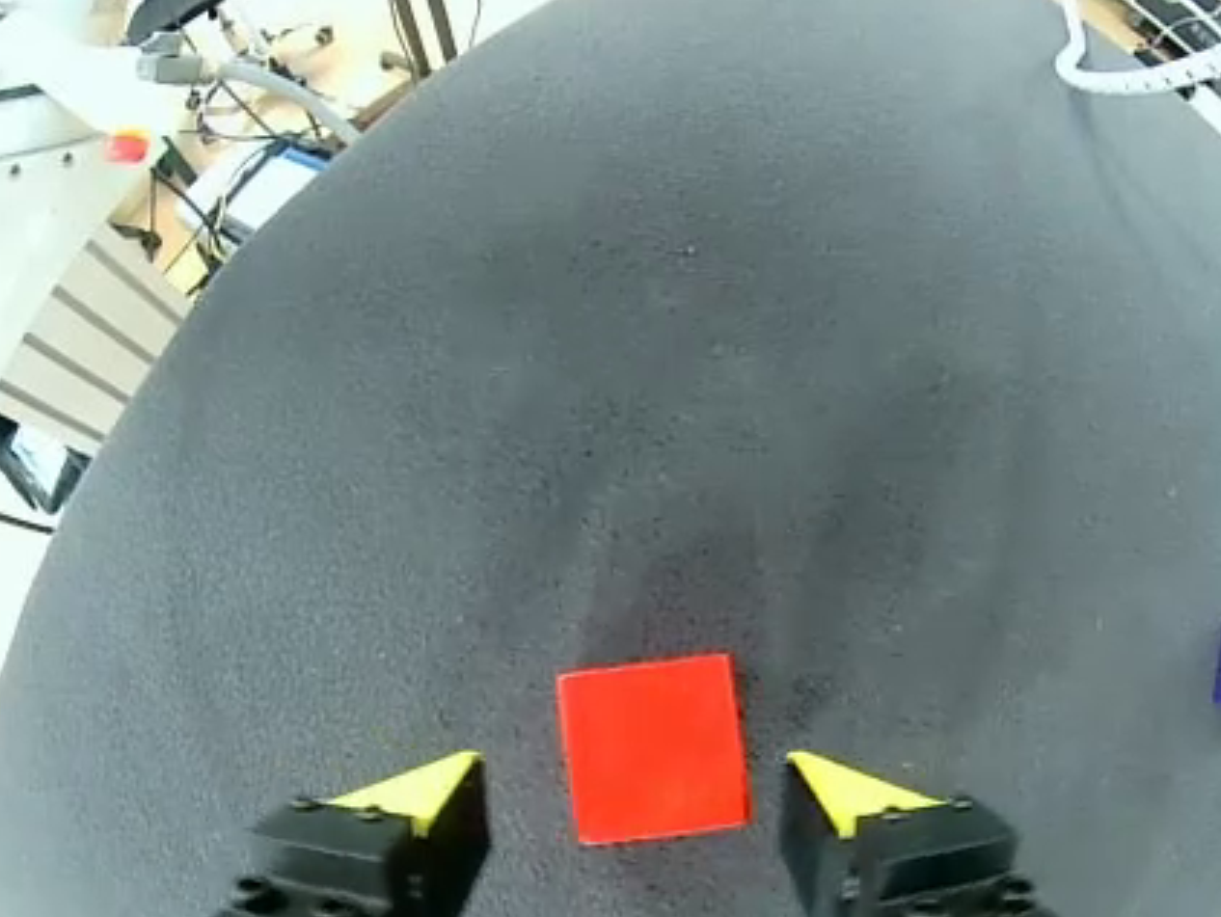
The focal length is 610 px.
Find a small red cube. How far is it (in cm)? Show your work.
Pixel: (652, 739)
Endpoints: (564, 761), (742, 739)
Apparent size = √((742 − 564)² + (761 − 739)²) = 179 px
Actual size ≈ 3.0 cm
Depth = focal length × actual size ÷ apparent size = 610 × 3.0 ÷ 179 = 10.2 cm
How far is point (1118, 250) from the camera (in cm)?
15.7
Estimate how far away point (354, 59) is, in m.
1.140
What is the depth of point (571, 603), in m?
0.131
